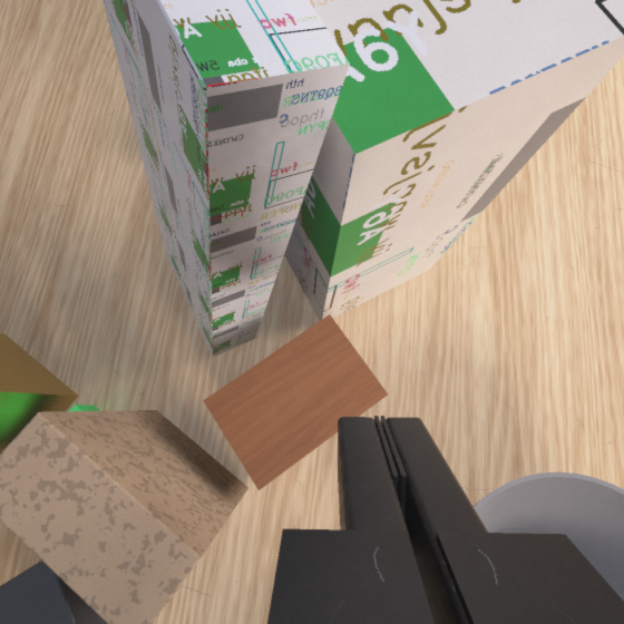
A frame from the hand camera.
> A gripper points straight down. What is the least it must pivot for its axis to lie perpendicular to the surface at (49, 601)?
0 degrees.
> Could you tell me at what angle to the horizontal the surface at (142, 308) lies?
0 degrees.
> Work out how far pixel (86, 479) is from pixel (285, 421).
98 millimetres.
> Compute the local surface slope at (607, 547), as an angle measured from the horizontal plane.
52 degrees.
